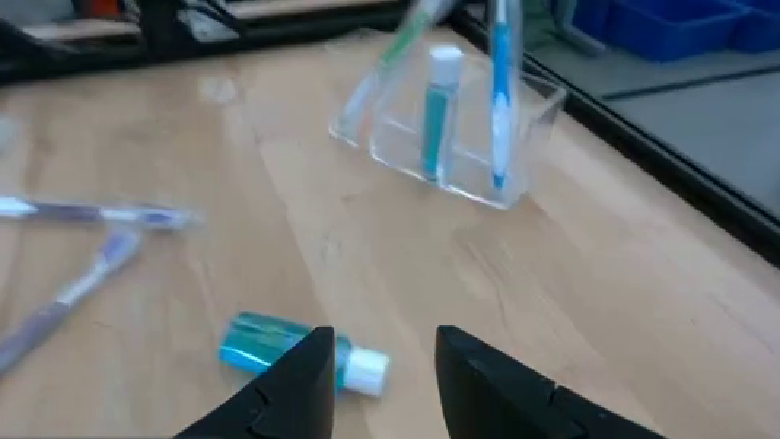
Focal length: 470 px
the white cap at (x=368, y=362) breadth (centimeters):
2.0
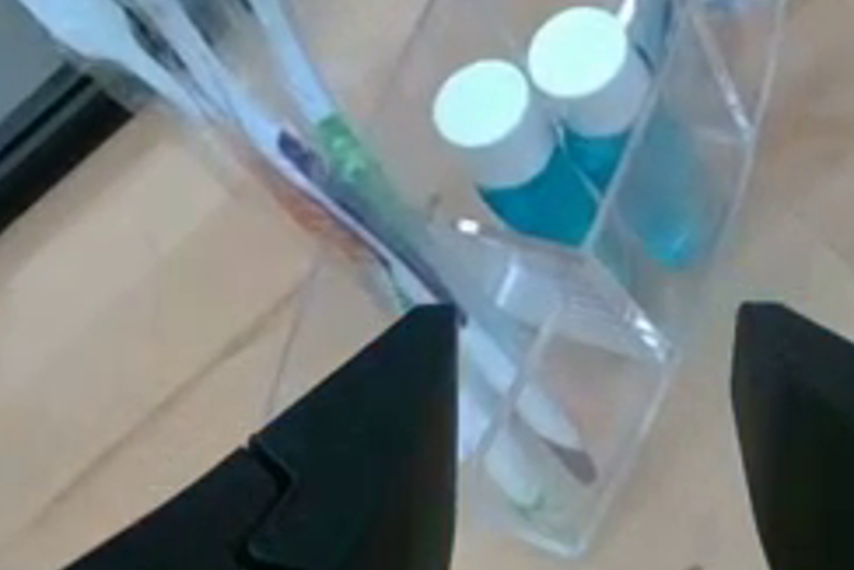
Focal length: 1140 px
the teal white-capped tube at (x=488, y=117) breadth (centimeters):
2.1
